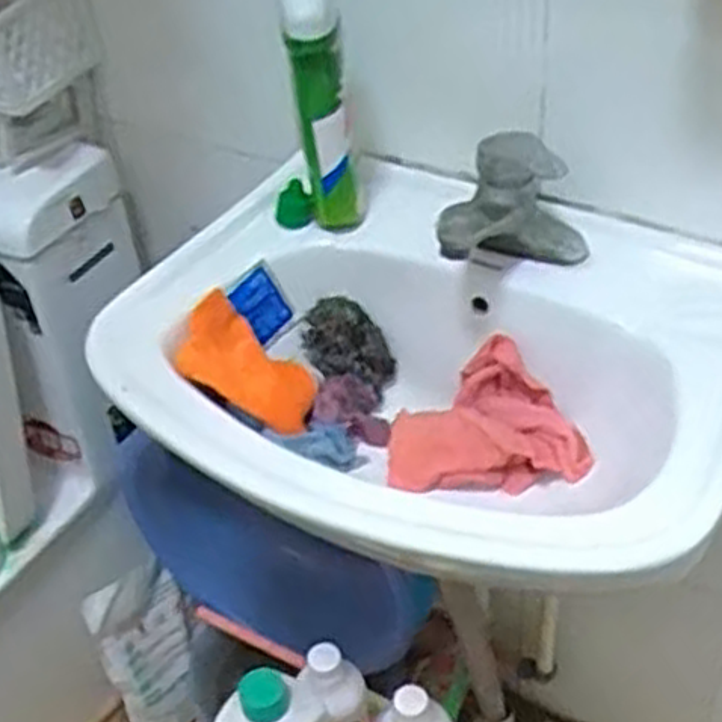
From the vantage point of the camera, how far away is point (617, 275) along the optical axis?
2.879ft

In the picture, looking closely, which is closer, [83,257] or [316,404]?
[316,404]

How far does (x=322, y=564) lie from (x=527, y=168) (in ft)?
2.123

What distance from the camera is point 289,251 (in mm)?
948

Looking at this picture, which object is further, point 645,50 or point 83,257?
point 83,257

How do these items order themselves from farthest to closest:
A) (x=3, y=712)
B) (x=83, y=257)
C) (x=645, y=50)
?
(x=3, y=712)
(x=83, y=257)
(x=645, y=50)

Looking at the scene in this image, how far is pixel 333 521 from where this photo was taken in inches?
26.86

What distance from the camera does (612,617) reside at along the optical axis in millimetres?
1214

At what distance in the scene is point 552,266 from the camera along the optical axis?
88.3cm

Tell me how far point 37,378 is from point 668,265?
707 mm

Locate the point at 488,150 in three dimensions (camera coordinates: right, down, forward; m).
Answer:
(0.101, -0.165, 0.849)

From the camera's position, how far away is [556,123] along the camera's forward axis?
35.38 inches

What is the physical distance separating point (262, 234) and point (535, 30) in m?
0.288

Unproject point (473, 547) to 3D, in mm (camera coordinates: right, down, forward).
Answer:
(71, 117, 661)

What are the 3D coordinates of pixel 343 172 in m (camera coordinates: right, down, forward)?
(-0.014, -0.159, 0.918)

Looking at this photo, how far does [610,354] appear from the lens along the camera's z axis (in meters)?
0.843

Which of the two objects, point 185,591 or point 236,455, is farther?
point 185,591

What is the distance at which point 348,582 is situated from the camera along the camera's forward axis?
1337 millimetres

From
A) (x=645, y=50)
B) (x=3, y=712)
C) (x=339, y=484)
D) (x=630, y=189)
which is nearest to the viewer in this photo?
(x=339, y=484)

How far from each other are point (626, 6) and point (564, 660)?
0.791 m

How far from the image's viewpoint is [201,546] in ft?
4.274

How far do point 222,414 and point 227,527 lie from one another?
0.520 metres

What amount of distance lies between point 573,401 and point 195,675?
78.0 centimetres
